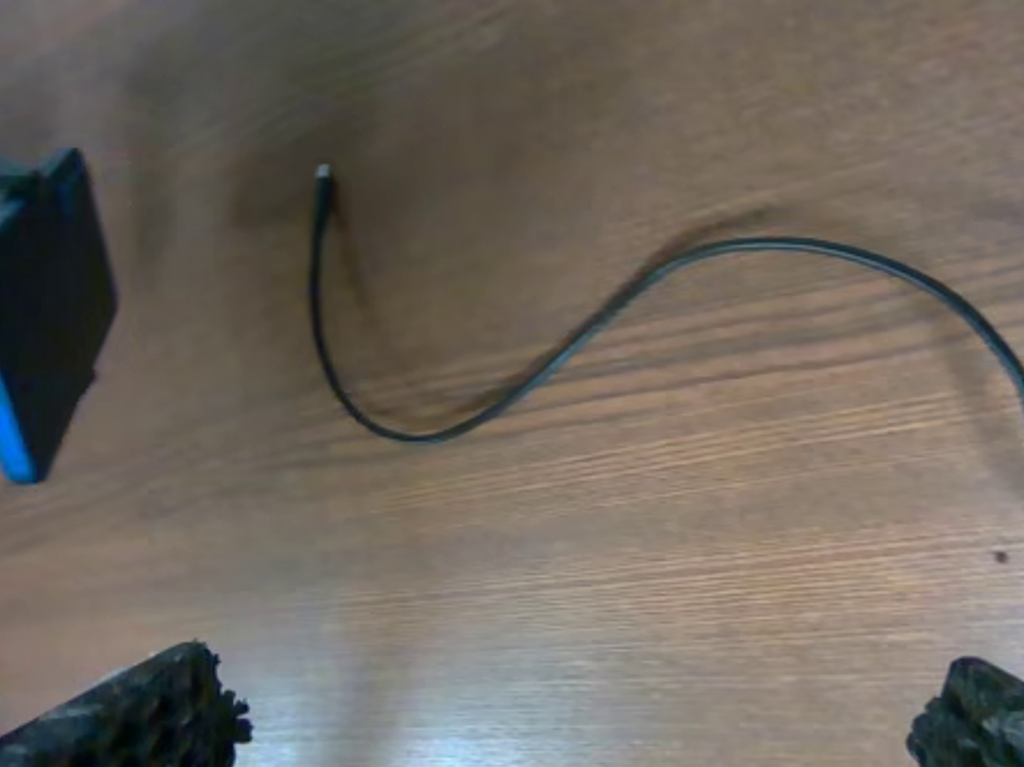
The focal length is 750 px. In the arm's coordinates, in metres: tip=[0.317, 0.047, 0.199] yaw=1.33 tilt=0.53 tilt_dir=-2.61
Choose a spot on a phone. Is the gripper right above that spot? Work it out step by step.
Phone: at (24, 296)
Where the gripper would land: (793, 475)
Offset right in the picture ≈ -0.226 m
Offset up in the picture ≈ 0.063 m
Picture right, in the arm's axes = (cos(yaw), sin(yaw)) = (cos(1.33), sin(1.33)) = (0.238, 0.971)
Picture up, in the arm's axes = (-sin(yaw), cos(yaw)) = (-0.971, 0.238)
Move = offset right × picture right + offset up × picture up = -0.226 × (0.238, 0.971) + 0.063 × (-0.971, 0.238) = (-0.115, -0.204) m
New position = tip + move = (0.317, 0.047) + (-0.115, -0.204) = (0.202, -0.157) m
Length of the move = √((-0.115)² + (-0.204)²) = 0.234 m
Lined up (within 0.02 m)? 0.234 ≥ 0.02, so no
